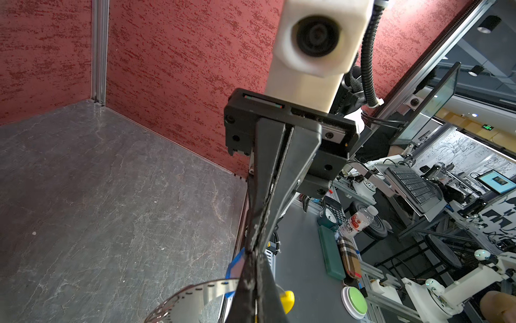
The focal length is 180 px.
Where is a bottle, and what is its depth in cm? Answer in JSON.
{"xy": [362, 218], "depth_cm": 78.2}
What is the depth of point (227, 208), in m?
0.662
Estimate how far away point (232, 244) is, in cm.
57.2
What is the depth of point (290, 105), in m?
0.137
